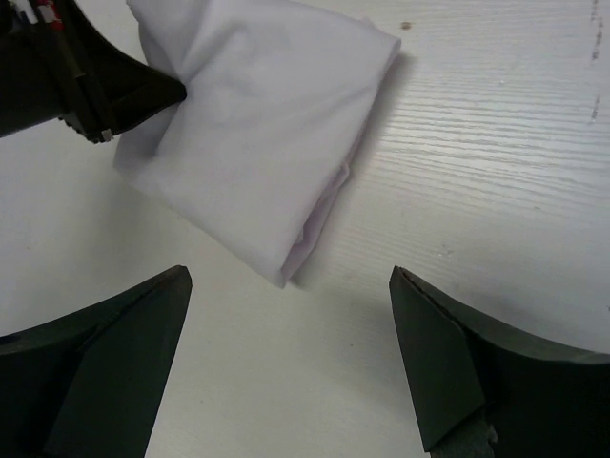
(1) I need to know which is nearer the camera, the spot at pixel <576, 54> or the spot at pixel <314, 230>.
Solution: the spot at pixel <576, 54>
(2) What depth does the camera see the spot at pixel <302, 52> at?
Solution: 288mm
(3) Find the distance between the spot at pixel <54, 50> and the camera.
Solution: 234mm
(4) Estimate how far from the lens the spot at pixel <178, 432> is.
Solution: 378mm
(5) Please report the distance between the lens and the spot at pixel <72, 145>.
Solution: 434mm
